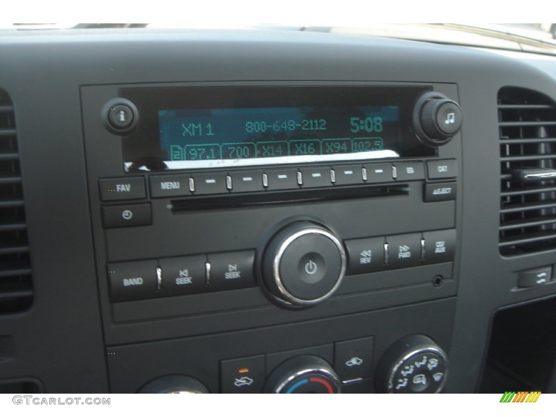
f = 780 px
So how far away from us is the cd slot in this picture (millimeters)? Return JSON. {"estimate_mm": 410}
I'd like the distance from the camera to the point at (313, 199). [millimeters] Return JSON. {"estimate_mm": 416}
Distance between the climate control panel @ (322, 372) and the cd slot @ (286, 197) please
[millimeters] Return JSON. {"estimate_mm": 99}
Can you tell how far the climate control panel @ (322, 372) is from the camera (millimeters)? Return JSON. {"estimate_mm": 426}
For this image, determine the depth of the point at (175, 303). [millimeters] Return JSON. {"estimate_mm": 400}
